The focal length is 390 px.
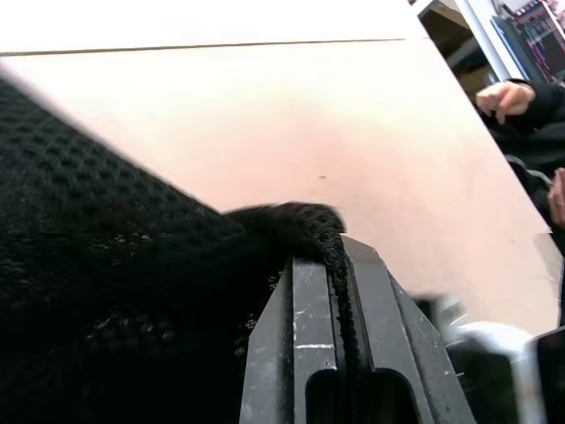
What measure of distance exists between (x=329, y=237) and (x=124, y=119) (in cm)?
14.4

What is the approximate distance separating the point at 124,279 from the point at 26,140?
0.042 metres

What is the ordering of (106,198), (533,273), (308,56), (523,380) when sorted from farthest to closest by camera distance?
(533,273) → (308,56) → (523,380) → (106,198)

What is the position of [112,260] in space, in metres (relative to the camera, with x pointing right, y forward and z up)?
(-0.035, 0.080, -0.010)

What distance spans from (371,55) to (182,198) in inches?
14.38

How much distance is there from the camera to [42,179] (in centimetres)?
8.4

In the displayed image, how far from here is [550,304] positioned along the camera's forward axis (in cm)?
43.3

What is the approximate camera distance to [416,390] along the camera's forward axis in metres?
0.053

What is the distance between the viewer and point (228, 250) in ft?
0.286

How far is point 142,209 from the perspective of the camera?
0.290ft

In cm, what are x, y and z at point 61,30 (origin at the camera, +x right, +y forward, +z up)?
(-10.3, 18.4, 8.5)

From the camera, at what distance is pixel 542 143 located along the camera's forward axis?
0.862m

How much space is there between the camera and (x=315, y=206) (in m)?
0.085

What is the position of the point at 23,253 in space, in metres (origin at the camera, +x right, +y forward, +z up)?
(-0.051, 0.077, -0.008)

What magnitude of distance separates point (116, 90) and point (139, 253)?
0.135 meters

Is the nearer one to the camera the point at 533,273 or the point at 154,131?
the point at 154,131

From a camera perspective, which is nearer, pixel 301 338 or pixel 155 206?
pixel 301 338

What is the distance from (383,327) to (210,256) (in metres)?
0.041

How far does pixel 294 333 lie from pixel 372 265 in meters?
0.022

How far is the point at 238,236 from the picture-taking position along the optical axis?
0.293 ft

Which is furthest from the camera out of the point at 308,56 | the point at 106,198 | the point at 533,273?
the point at 533,273

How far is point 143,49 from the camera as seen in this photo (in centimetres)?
21.1
